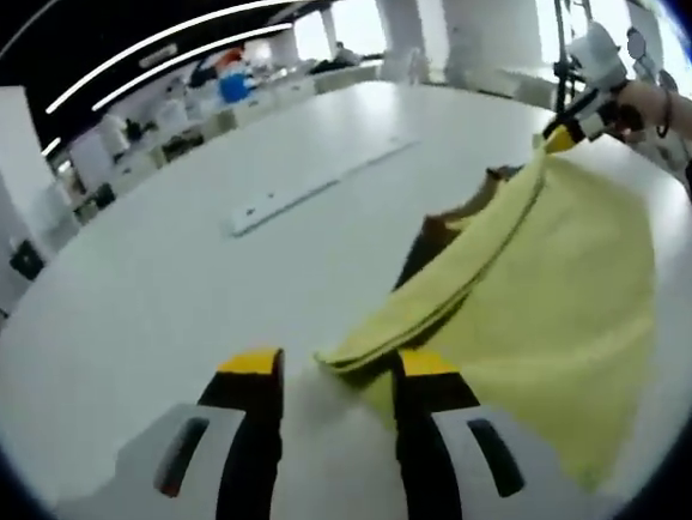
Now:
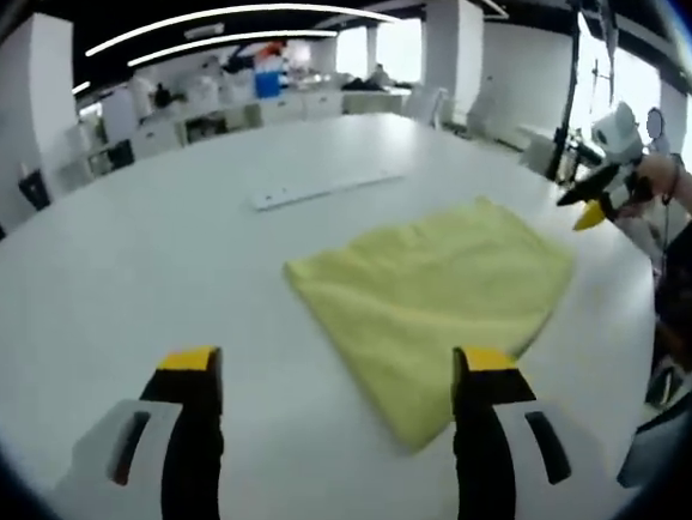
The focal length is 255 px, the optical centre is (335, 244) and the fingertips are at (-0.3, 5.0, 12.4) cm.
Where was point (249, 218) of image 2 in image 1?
[233, 243]
